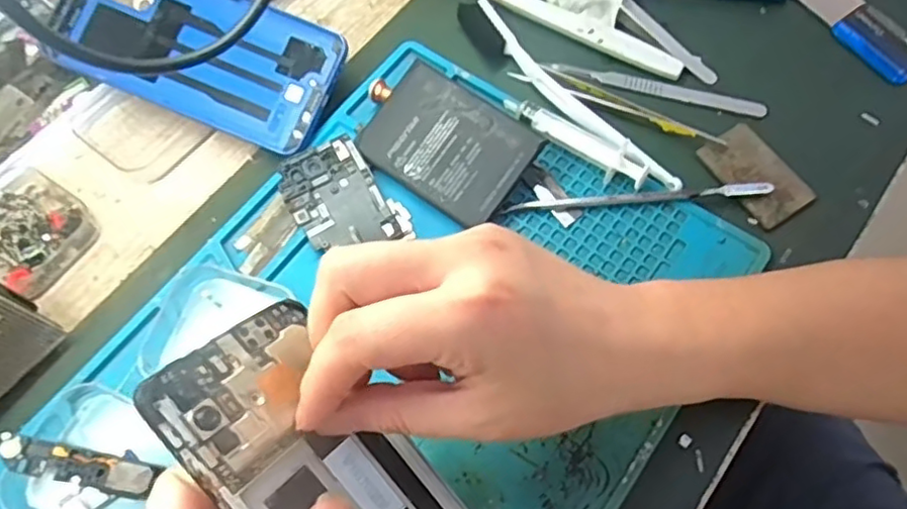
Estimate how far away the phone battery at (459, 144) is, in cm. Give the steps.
Edges: (383, 102), (512, 190)
True span: about 8.6 cm
Span in pixels = sqrt((512 - 383)^2 + (190 - 102)^2) = 156 px
Focal length: about 650 px
Distance from the camera = focal length * true span / span in pixels = 650 * 8.6 / 156 = 35.8 cm
